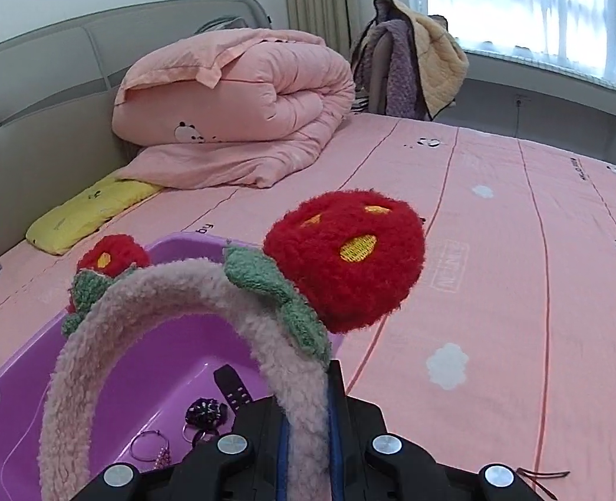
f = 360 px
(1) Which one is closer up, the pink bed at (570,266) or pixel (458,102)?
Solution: the pink bed at (570,266)
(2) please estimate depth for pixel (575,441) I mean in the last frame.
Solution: ~30 cm
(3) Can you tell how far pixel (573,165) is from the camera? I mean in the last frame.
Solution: ~103 cm
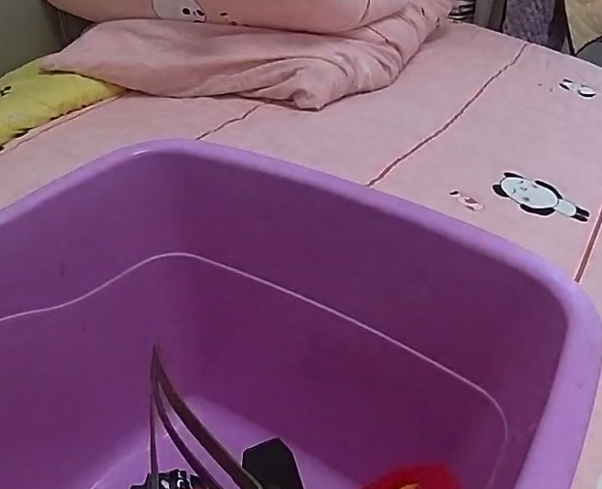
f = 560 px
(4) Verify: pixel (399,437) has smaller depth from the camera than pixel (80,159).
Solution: yes
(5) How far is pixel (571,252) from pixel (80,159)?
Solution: ~62 cm
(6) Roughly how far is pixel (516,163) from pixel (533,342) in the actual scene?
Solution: ~58 cm
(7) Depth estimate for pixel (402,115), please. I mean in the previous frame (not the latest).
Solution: ~155 cm
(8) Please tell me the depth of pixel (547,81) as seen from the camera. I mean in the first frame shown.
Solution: ~177 cm
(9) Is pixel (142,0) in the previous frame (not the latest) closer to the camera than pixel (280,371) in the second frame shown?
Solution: no
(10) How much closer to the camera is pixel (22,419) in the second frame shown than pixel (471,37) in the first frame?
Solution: 194 cm
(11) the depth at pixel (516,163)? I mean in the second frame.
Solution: ~73 cm
